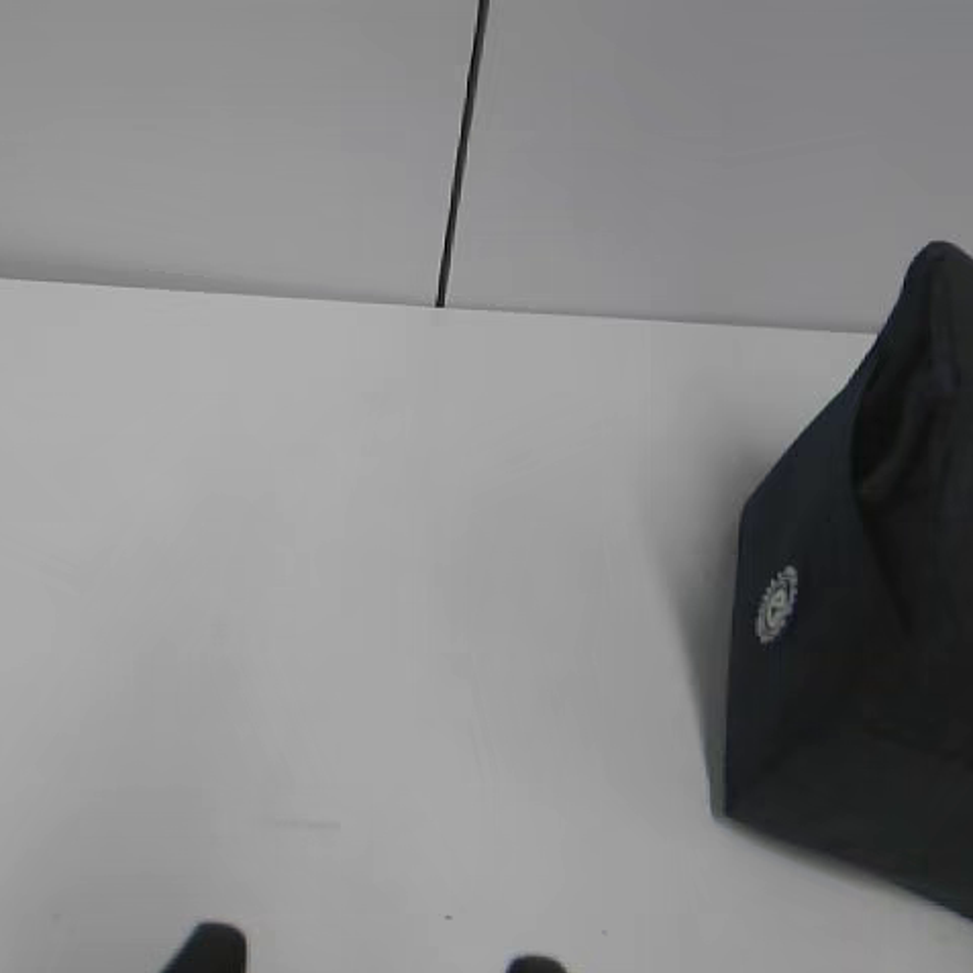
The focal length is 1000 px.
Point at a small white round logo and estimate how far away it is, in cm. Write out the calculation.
Pixel: (780, 604)
Endpoints: (763, 644), (789, 566)
Apparent size = √((789 - 763)² + (644 - 566)²) = 82 px
Actual size ≈ 3.0 cm
Distance = focal length × actual size / apparent size = 1000 × 3.0 / 82 = 36.6 cm
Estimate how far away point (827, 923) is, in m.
0.335
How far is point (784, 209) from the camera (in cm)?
59.3
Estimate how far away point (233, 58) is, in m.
0.533
